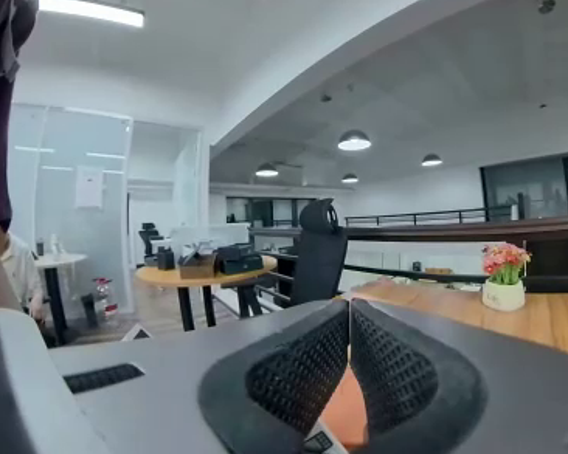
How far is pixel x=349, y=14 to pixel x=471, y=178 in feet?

18.1 ft.

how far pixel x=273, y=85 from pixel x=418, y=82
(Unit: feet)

9.8 ft.

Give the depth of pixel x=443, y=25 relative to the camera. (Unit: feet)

6.1 ft.

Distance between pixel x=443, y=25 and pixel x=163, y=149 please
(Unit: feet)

15.1 ft.

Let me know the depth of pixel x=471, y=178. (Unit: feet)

15.2 ft.

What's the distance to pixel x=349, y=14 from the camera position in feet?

4.0 ft.

